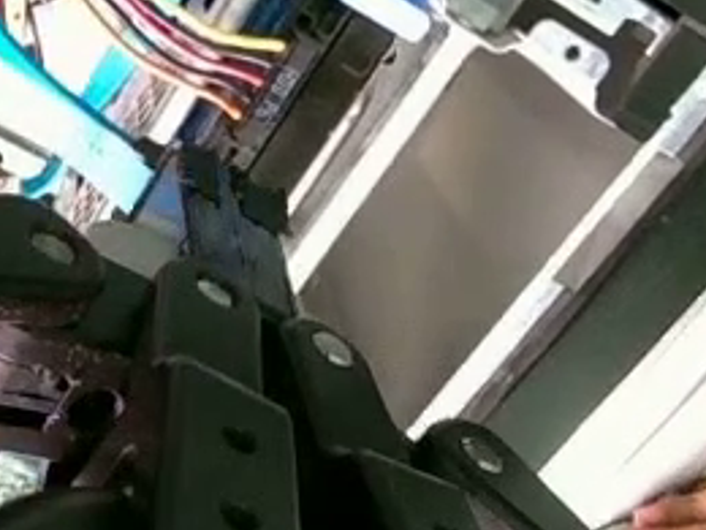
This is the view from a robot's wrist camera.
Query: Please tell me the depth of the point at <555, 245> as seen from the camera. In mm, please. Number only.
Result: 229
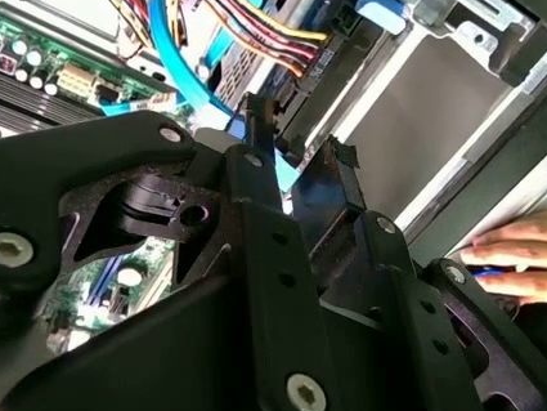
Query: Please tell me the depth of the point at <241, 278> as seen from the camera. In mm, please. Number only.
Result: 83
